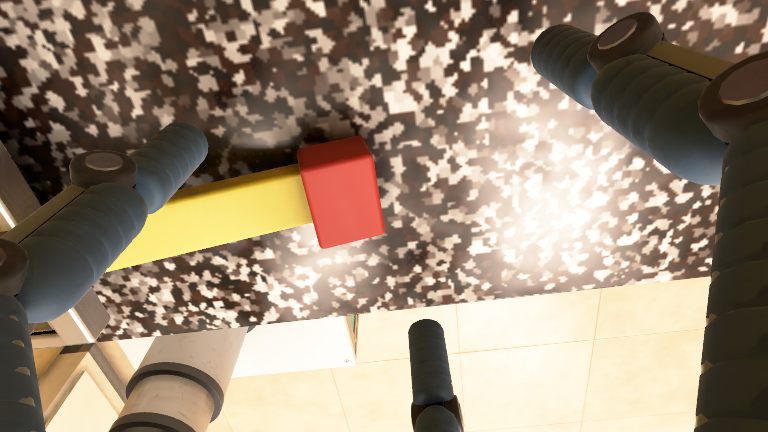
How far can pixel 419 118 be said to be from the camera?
0.585 ft

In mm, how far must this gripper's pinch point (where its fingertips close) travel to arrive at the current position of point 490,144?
50

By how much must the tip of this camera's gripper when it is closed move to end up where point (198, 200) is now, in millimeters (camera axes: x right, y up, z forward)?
(-71, -3, 2)

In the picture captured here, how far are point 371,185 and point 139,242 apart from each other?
91 mm

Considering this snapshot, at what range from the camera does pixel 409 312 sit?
1.447 m

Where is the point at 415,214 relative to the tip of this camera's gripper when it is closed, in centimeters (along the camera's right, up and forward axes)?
(1.3, -0.8, 3.5)

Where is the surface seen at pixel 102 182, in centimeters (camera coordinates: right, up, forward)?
(-7.0, 0.8, 11.2)

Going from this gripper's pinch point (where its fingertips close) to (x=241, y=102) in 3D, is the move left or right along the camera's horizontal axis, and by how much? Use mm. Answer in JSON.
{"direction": "left", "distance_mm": 56}

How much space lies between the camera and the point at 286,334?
1050mm

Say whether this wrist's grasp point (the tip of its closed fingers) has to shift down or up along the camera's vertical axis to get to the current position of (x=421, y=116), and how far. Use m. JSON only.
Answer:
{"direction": "up", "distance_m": 0.030}

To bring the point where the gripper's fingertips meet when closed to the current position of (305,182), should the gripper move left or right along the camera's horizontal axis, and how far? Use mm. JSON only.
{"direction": "left", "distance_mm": 29}

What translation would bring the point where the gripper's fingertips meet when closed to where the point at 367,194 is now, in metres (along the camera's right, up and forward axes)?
(-0.007, -0.001, 0.004)

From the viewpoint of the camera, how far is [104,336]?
0.788 ft

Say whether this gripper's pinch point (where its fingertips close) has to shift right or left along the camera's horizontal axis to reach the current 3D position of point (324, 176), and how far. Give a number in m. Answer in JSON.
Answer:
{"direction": "left", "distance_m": 0.023}

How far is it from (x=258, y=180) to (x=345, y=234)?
0.039 m

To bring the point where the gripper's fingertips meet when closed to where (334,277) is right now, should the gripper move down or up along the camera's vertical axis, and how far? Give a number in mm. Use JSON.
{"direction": "down", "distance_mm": 39}

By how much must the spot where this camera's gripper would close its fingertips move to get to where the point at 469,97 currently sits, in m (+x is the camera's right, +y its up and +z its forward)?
(0.032, 0.037, 0.007)

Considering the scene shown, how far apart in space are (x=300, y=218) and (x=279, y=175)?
20 mm

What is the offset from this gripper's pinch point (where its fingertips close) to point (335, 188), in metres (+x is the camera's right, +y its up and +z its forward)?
(-0.019, 0.001, -0.001)

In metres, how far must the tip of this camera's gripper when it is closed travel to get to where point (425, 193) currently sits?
0.034
